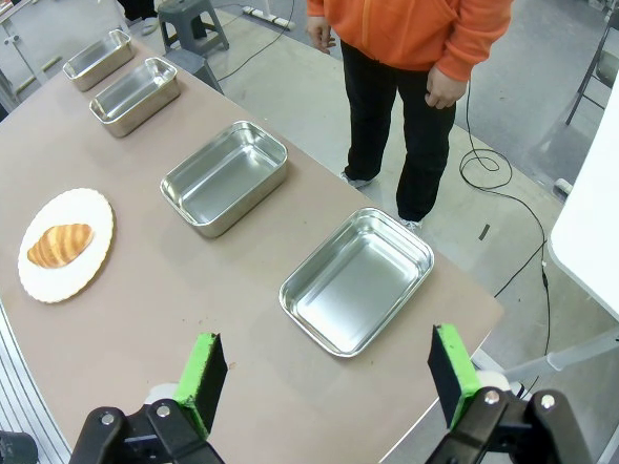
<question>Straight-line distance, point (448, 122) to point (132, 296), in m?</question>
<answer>0.943 m.</answer>
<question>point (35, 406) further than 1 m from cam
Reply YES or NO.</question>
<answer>NO.</answer>
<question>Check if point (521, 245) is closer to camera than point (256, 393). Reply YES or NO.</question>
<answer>NO.</answer>
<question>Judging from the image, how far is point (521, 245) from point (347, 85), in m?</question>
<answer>1.023 m.</answer>
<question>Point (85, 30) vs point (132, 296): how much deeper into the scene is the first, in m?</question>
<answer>2.088 m.</answer>
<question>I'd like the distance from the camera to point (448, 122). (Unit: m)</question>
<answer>1.034 m.</answer>
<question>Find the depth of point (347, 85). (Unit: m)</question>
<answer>1.175 m.</answer>
